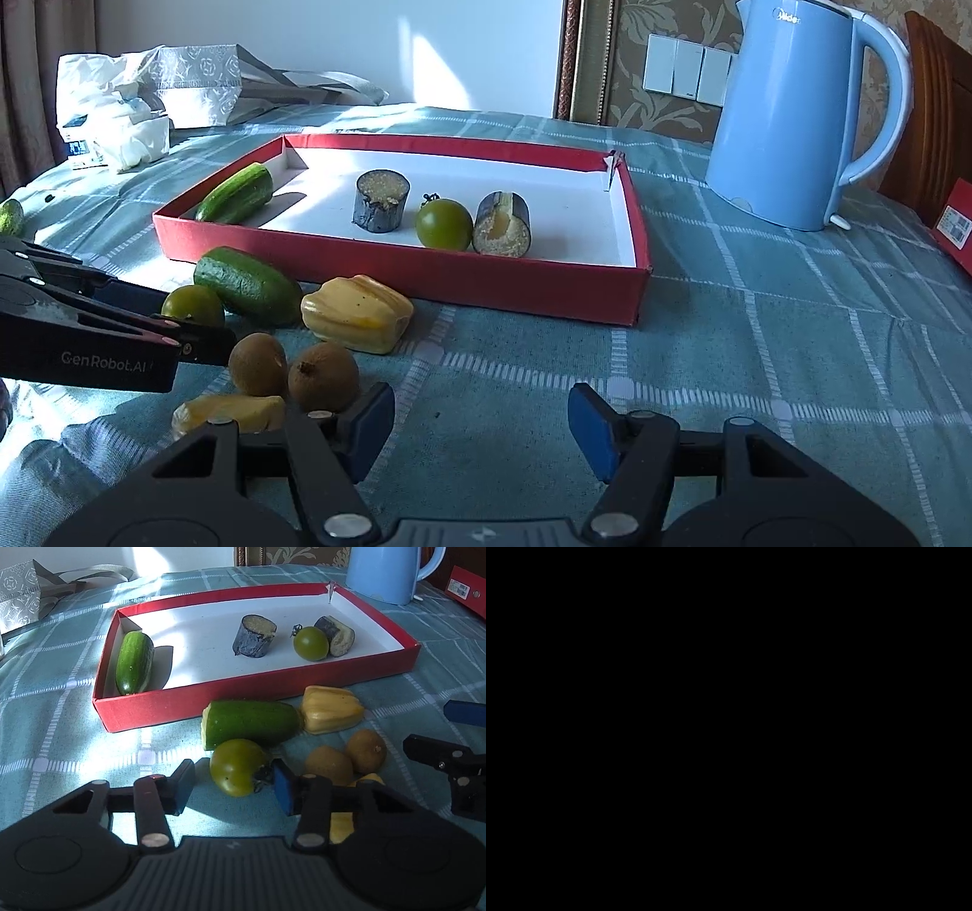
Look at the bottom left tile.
Query: Can you estimate how wide the loose green tomato at (238, 767) actually is (inches)? Return JSON.
Result: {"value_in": 1.0}
Query: Camera-to-checked teal tablecloth at (46, 703) range (inches)? Return JSON.
Result: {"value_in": 8.5}
Query: What's the distance from my viewpoint to the loose green tomato at (238, 767) (inches)? Return JSON.
Result: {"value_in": 5.3}
